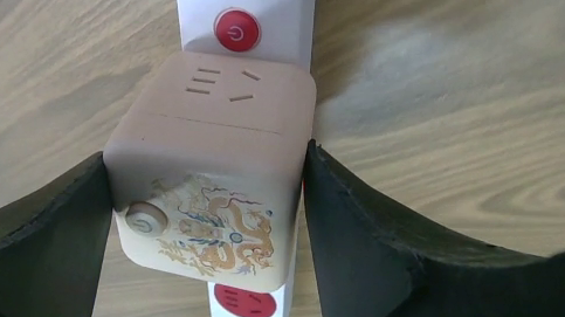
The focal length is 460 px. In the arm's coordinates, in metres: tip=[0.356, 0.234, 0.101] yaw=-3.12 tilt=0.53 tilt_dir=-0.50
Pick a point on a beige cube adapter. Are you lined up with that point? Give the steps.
Beige cube adapter: at (204, 157)
Spot straight below the gripper: (209, 161)
Error right in the image ≈ 0.007 m
Error up in the image ≈ 0.018 m
Image right, in the arm's axes = (cos(yaw), sin(yaw)) = (cos(-3.12), sin(-3.12)) = (-1.000, -0.022)
Image up, in the arm's axes = (-sin(yaw), cos(yaw)) = (0.022, -1.000)
Move = error right × image right + error up × image up = 0.007 × (-1.000, -0.022) + 0.018 × (0.022, -1.000) = (-0.007, -0.018) m
New position = tip + move = (0.356, 0.234) + (-0.007, -0.018) = (0.349, 0.216) m
Distance to move = √((-0.007)² + (-0.018)²) = 0.019 m
Lined up (within 0.02 m)? 0.019 < 0.02, so yes
